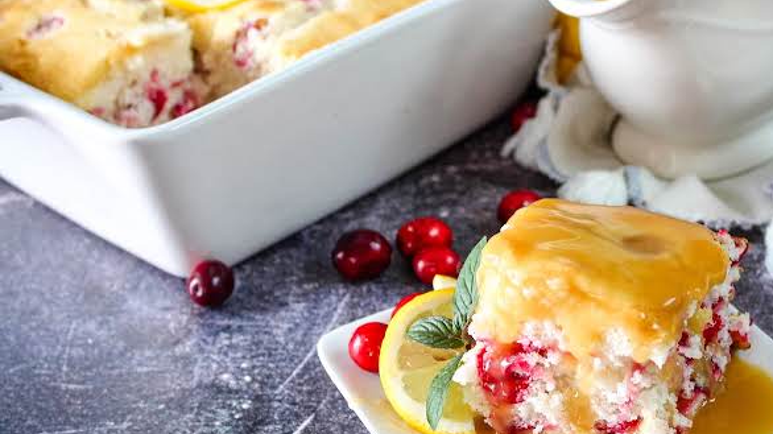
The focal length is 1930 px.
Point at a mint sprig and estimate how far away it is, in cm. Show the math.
Pixel: (449, 333)
Endpoints: (429, 425), (484, 236)
Size in the image = √((484 − 429)² + (425 − 236)²) = 197 px
Real size ≈ 6.9 cm
Depth = focal length × real size / size in the image = 1930 × 6.9 / 197 = 67.6 cm
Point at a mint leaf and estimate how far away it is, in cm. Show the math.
Pixel: (467, 288)
Endpoints: (459, 333), (482, 238)
Size in the image = √((482 − 459)² + (333 − 238)²) = 98 px
Real size ≈ 3.4 cm
Depth = focal length × real size / size in the image = 1930 × 3.4 / 98 = 67.0 cm
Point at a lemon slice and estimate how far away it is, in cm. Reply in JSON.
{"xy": [421, 371], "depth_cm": 68.3}
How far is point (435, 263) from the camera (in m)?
0.769
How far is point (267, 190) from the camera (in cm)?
77.6
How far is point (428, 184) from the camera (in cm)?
84.3
